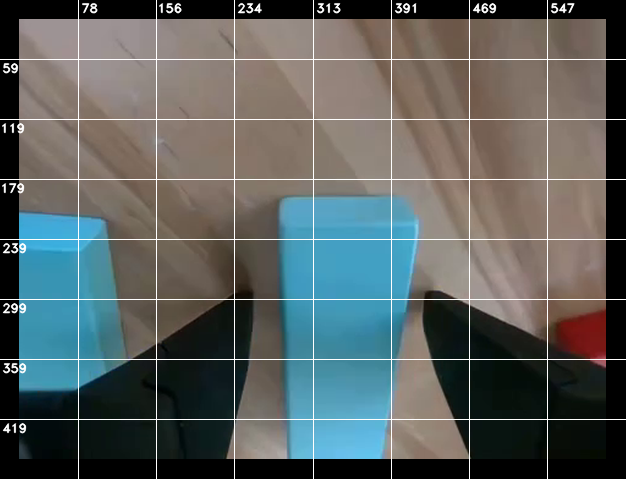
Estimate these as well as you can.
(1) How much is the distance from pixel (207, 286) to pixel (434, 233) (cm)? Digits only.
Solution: 6.2
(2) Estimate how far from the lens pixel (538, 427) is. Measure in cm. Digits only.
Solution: 6.2
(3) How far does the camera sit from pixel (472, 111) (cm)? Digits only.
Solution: 9.0
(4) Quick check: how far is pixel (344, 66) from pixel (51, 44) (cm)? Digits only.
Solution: 5.9
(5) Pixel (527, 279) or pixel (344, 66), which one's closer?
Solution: pixel (344, 66)
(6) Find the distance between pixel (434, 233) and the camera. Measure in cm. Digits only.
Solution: 10.5
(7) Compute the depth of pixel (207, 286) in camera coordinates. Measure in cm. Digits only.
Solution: 10.8
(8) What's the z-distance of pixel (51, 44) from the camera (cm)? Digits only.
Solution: 7.7
